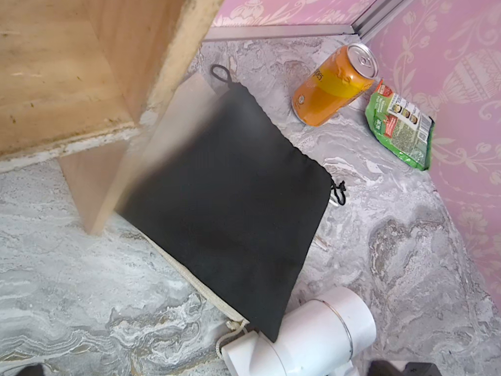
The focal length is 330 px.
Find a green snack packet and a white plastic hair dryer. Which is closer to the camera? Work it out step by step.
Green snack packet: at (400, 126), depth ≈ 59.2 cm
White plastic hair dryer: at (328, 329), depth ≈ 35.5 cm
Comparison: 35.5 < 59.2
Answer: white plastic hair dryer
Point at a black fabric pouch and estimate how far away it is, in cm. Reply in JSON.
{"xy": [229, 206], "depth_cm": 39.3}
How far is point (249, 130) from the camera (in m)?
0.442
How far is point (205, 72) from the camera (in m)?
0.468
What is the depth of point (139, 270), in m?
0.346
